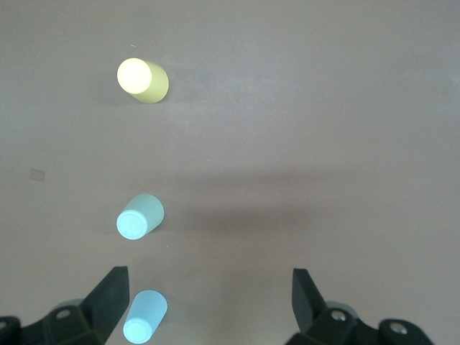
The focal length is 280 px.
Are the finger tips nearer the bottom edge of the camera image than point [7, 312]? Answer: No.
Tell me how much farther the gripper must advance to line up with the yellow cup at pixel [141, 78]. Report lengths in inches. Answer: About 12.2 inches.
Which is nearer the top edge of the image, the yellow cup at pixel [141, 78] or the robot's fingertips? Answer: The yellow cup at pixel [141, 78].
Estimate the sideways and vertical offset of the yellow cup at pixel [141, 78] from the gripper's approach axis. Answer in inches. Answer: Left 5.3 inches, then up 7.1 inches.
